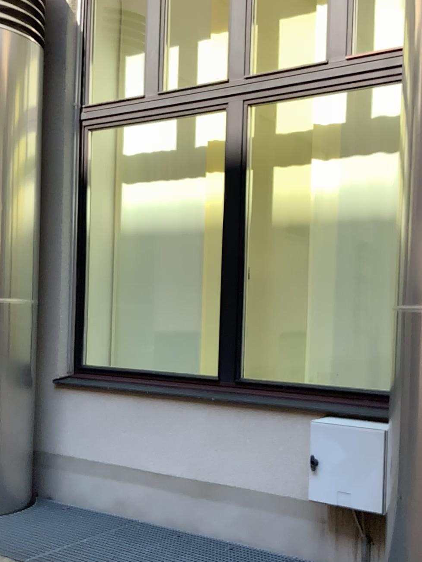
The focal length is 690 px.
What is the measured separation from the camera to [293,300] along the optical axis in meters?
4.39

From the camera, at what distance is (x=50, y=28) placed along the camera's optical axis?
189 inches

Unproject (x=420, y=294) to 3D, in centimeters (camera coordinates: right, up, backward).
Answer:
(78, -5, -257)

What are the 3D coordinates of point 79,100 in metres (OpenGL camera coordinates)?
(-0.91, 1.26, -4.99)

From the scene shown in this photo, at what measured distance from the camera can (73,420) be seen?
465 cm

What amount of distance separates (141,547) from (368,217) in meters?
2.29

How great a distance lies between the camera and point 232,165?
4.71 m

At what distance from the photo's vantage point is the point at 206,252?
480cm

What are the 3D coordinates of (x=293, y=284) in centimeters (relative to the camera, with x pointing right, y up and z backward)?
(53, -2, -439)

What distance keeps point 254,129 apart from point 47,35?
1.52 m

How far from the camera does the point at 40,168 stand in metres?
4.88

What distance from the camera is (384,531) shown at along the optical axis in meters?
3.34

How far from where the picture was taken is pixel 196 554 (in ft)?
11.7

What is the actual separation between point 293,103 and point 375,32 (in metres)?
0.63

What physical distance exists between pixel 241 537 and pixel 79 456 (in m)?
1.33

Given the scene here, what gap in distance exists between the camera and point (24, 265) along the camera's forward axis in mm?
4467

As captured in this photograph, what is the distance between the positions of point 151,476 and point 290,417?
1062mm
